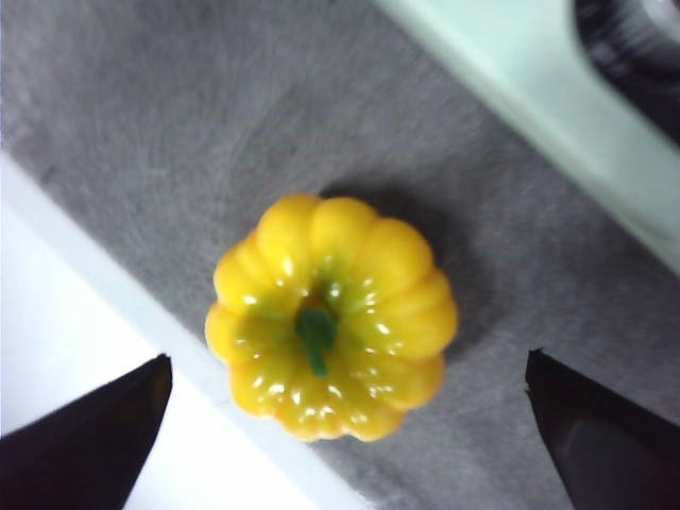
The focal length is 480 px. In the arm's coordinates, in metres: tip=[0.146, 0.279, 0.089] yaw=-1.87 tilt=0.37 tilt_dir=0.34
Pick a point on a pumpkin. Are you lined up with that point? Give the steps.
Pumpkin: at (330, 316)
Spot straight below the gripper: (366, 347)
Error right in the image ≈ -0.011 m
Error up in the image ≈ 0.009 m
Image right, in the arm's axes = (cos(yaw), sin(yaw)) = (cos(-1.87), sin(-1.87)) = (-0.295, -0.956)
Image up, in the arm's axes = (-sin(yaw), cos(yaw)) = (0.956, -0.295)
Move = error right × image right + error up × image up = -0.011 × (-0.295, -0.956) + 0.009 × (0.956, -0.295) = (0.012, 0.008) m
New position = tip + move = (0.146, 0.279) + (0.012, 0.008) = (0.158, 0.287) m
Distance to move = √(0.012² + 0.008²) = 0.014 m
Lined up (within 0.02 m)? 0.014 < 0.02, so yes
